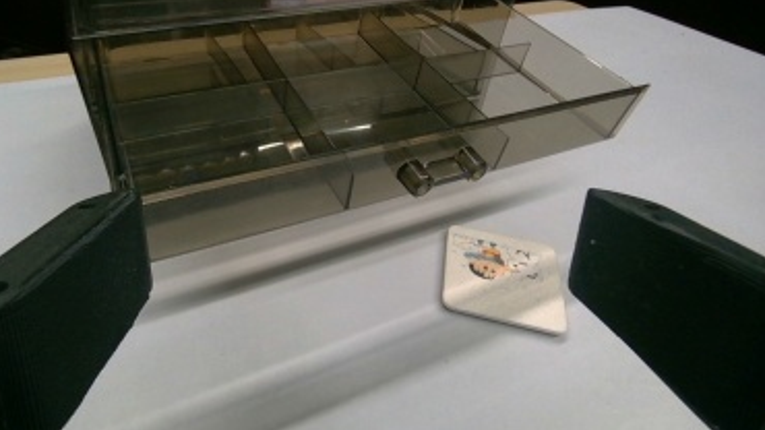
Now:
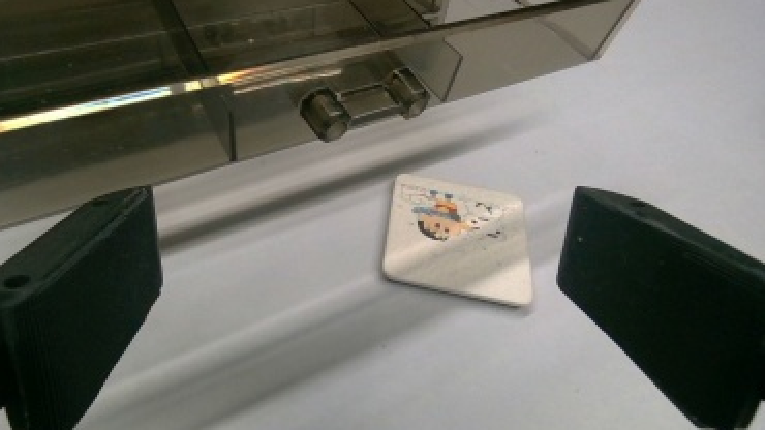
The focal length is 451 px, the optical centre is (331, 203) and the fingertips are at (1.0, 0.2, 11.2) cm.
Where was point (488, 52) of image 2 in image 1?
[529, 134]
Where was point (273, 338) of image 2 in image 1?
[355, 351]
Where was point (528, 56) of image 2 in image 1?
[558, 136]
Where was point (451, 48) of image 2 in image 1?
[501, 132]
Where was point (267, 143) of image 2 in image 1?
[370, 197]
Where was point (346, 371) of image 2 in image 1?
[416, 379]
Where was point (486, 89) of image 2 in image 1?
[527, 160]
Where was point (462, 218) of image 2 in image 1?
[505, 262]
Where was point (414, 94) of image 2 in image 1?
[476, 164]
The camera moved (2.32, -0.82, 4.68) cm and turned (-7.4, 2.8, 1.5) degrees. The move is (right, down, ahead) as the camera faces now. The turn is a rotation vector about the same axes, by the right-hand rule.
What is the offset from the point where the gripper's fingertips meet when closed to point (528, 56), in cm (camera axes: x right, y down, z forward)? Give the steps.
Match in image 1: (558, 136)
Lens distortion: small
With the camera's turn undone = (558, 136) rotated by (7.4, -2.8, -1.5) degrees = (534, 72)
Shift in y = 72 − 56 = 16 px
Pixels from centre = 72 − 203 = -131 px
Depth = (focal length × move down − pixels from centre × move ahead) / shift = (451 × (-0.82) − (-131) × 4.68) / 16 = (-369.82 − (-613.08)) / 16 = 243.26 / 16 = 15.2 cm
Right of the camera = (x − centre x) × depth / focal length = (528 − 331) × 15.2 / 451 = 6.6 cm
Down from the camera = (y − centre y) × depth / focal length = (56 − 203) × 15.2 / 451 = -5.0 cm
Offset = (right, down, depth) − fingertips = (6.6, -5.0, 15.2) − (1.0, 0.2, 11.2) = (5.6, -5.2, 4.0) cm
Would closing now pinch that exact spot? no
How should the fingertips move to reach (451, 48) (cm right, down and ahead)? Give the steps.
Match in image 1: (501, 132)
Lens distortion: small
With the camera's turn undone = (501, 132) rotated by (7.4, -2.8, -1.5) degrees = (478, 68)
Shift in x = 478 − 451 = 27 px
Pixels from centre = 478 − 331 = 147 px
Depth = (focal length × move right − pixels from centre × move ahead) / shift = (451 × 2.32 − 147 × 4.68) / 27 = (1046.32 − 687.96) / 27 = 358.36 / 27 = 13.3 cm
Right of the camera = (x − centre x) × depth / focal length = (451 − 331) × 13.3 / 451 = 3.5 cm
Down from the camera = (y − centre y) × depth / focal length = (48 − 203) × 13.3 / 451 = -4.6 cm
Offset = (right, down, depth) − fingertips = (3.5, -4.6, 13.3) − (1.0, 0.2, 11.2) = (2.5, -4.8, 2.1) cm
Would closing now pinch that exact spot? no
